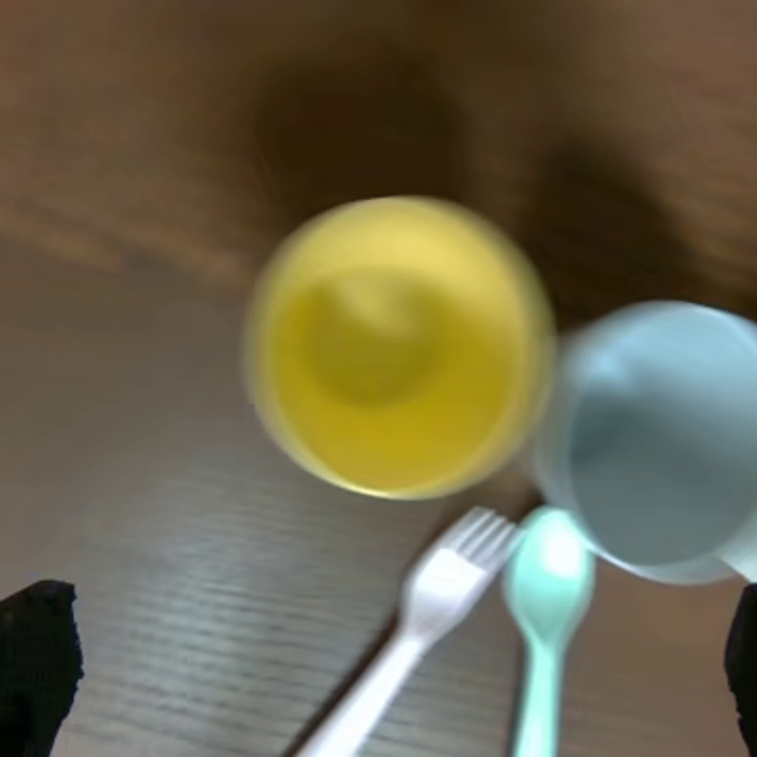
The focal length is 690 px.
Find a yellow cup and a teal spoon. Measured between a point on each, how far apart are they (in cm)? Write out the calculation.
Yellow cup: pixel (400, 318), depth ≈ 25.2 cm
Teal spoon: pixel (549, 570), depth ≈ 26.9 cm
Difference in the image plane ≈ 11.4 cm
Depth difference = 26.9 − 25.2 = 1.7 cm
Total distance = √(difference in the image plane² + depth difference²) = √(11.4² + 1.7²) = 11.5 cm
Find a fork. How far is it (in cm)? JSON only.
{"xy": [457, 568], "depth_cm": 26.7}
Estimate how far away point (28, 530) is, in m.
0.246
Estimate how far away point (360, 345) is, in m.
0.251
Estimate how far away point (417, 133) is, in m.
0.250
